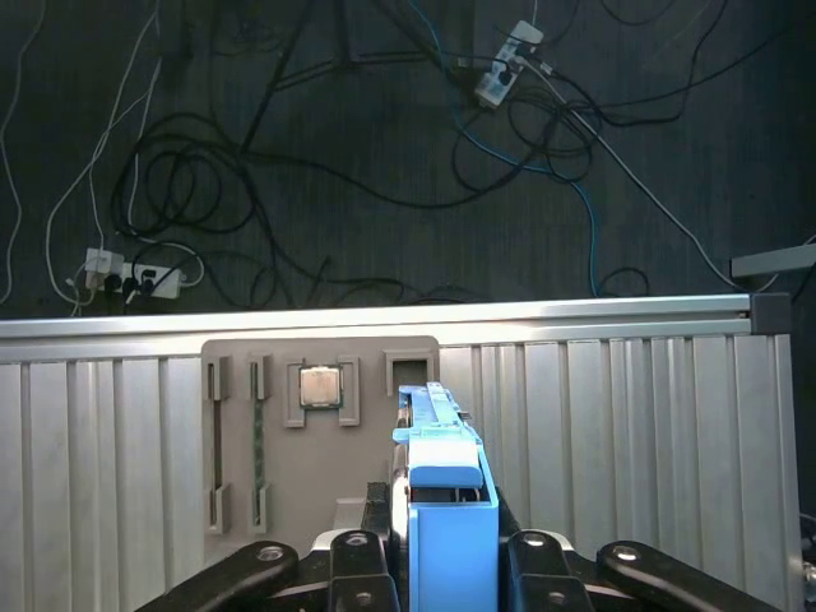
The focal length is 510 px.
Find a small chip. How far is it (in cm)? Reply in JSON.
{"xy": [321, 392], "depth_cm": 42.5}
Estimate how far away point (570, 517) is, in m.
0.446
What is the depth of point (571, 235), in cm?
123.6
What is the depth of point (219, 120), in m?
1.229
